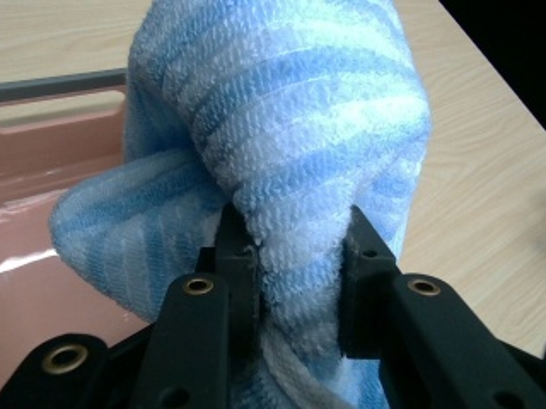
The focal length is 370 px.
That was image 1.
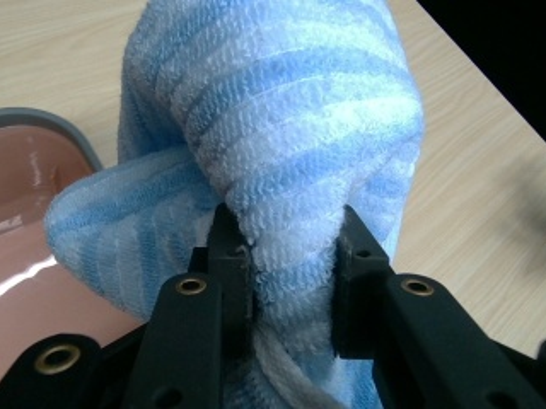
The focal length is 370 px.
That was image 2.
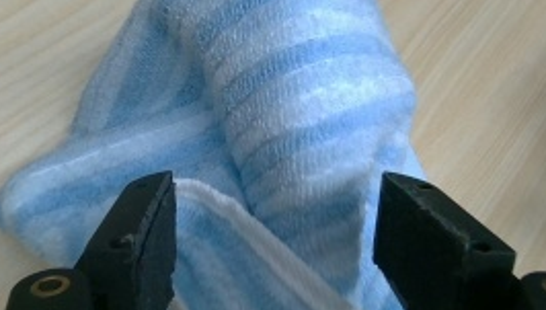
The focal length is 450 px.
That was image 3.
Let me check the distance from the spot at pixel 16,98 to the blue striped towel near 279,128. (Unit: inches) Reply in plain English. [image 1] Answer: About 7.8 in apart.
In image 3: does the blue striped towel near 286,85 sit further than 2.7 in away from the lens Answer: yes
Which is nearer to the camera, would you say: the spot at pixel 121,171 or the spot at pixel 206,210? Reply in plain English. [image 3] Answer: The nearer one is the spot at pixel 206,210.
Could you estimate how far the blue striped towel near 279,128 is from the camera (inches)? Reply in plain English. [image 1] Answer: The camera is 3.2 in from the blue striped towel near 279,128.
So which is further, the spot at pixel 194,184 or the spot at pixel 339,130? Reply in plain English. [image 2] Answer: That's the spot at pixel 194,184.
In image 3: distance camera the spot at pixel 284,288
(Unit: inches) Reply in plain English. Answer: Around 3.7 in.
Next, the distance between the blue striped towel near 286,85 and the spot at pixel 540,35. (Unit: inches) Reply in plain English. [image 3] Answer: It's about 9.8 in.
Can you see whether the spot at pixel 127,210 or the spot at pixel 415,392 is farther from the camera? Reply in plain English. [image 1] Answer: That would be the spot at pixel 127,210.
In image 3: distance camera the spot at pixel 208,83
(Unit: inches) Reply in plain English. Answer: 5.4 in from the camera.
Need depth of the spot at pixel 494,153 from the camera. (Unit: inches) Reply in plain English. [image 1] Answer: Depth: 19.9 in.
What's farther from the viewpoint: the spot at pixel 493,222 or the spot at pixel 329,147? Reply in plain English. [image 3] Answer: I'd go with the spot at pixel 493,222.
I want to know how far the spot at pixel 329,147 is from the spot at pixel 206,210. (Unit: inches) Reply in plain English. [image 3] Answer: They're about 1.3 in apart.
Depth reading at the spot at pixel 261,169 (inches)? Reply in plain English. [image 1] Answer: 3.2 in from the camera.
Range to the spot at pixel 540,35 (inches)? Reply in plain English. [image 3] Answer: 11.9 in.
